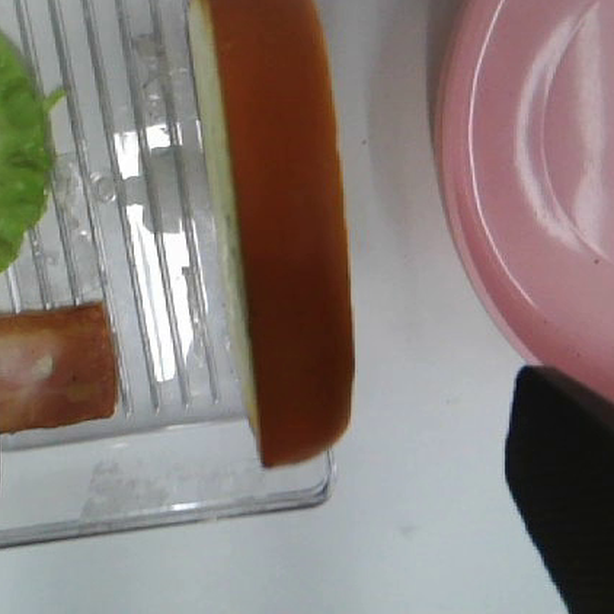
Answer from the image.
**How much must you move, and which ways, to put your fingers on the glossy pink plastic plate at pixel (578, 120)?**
Right 11.3 cm; up 2.1 cm; forward 14.0 cm

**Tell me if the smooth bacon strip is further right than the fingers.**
No

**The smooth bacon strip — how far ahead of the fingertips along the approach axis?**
12.6 cm

